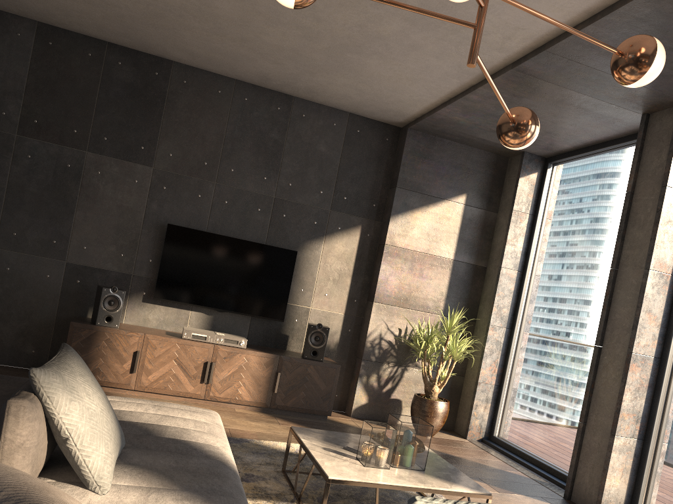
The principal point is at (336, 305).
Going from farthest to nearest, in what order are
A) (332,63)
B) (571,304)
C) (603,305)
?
(571,304), (332,63), (603,305)

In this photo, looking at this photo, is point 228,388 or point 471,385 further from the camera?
point 471,385

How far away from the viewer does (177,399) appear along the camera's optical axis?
5158mm

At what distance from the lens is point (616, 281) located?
4.40 meters

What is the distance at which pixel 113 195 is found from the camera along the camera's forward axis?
5360mm

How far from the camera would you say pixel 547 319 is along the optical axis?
18.2ft

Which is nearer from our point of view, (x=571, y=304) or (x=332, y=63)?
(x=332, y=63)

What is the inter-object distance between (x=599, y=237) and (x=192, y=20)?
3802 millimetres

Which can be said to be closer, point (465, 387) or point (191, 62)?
point (191, 62)

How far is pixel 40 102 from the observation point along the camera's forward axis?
16.9 ft

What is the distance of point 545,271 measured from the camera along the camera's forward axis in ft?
18.7

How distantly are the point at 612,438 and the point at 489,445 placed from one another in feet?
6.07

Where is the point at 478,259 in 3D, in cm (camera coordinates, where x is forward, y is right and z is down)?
(622, 152, -49)

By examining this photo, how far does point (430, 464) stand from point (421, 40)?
9.37 feet

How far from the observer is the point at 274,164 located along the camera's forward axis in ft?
18.8

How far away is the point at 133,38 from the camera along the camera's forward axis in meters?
5.06

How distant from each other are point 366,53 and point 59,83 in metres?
2.80

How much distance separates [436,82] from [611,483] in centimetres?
335

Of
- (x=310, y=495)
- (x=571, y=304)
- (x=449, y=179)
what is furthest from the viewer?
(x=449, y=179)

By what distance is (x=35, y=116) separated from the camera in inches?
202

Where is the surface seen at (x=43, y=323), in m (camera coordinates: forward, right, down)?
(5.27, -2.66, 0.17)

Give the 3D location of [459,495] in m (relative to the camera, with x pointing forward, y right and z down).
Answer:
(3.04, 0.64, 1.00)

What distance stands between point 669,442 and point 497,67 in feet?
9.60
